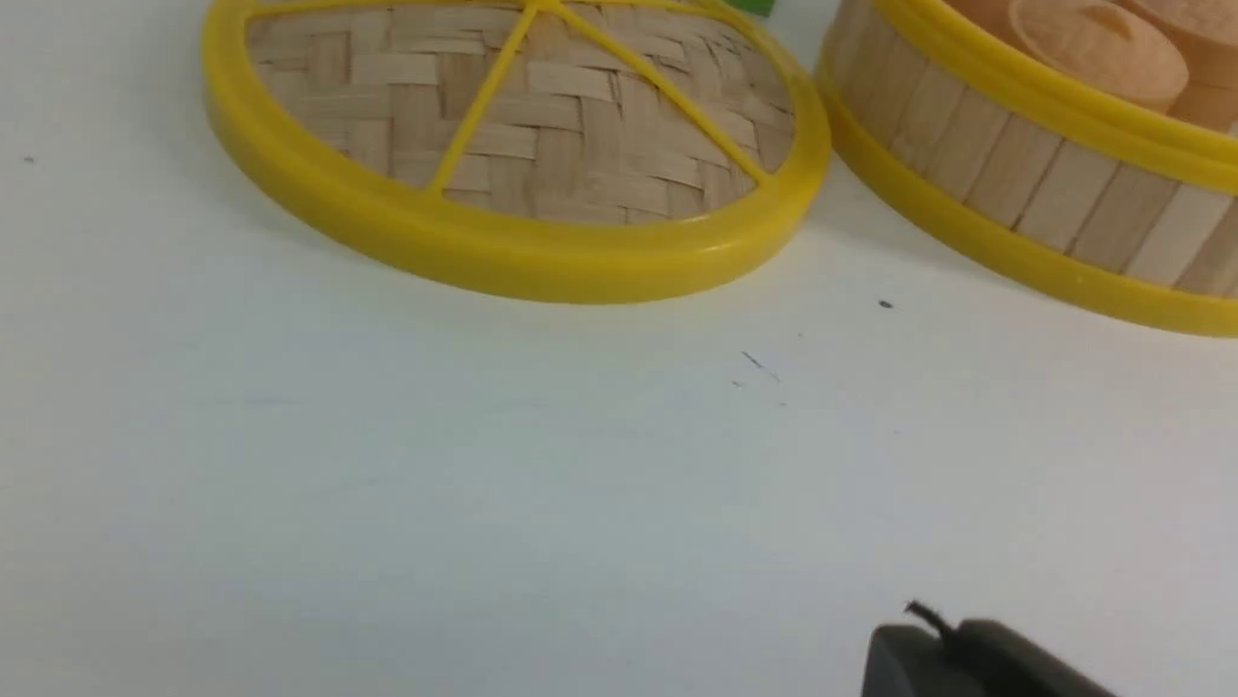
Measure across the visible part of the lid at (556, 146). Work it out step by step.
True size ≈ 20.8 cm
Edges: (224, 146), (829, 146)
Apparent size = 829 − 224 = 605 px
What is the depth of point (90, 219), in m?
0.310
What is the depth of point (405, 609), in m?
0.236
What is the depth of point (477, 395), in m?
0.287
